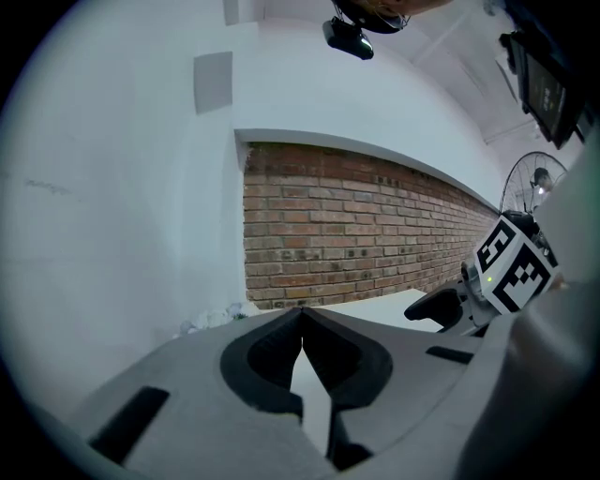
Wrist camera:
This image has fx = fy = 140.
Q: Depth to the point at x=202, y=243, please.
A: Somewhere near 380 millimeters.
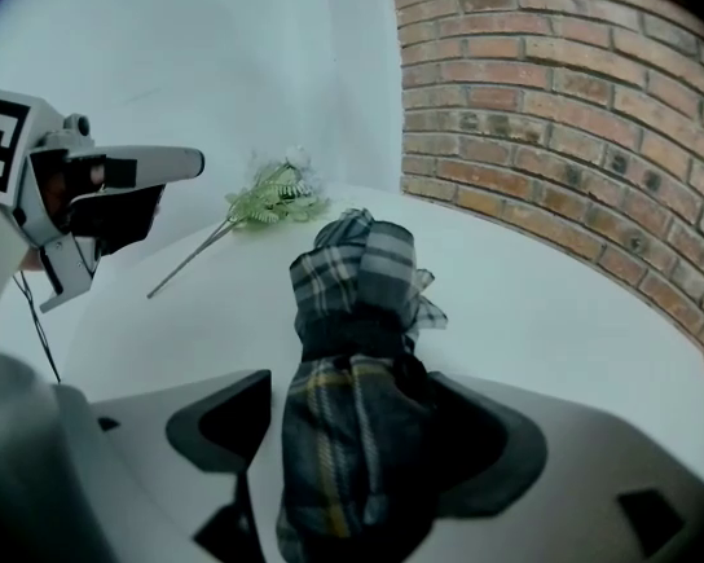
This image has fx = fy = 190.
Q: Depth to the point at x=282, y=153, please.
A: Somewhere near 429 millimeters.
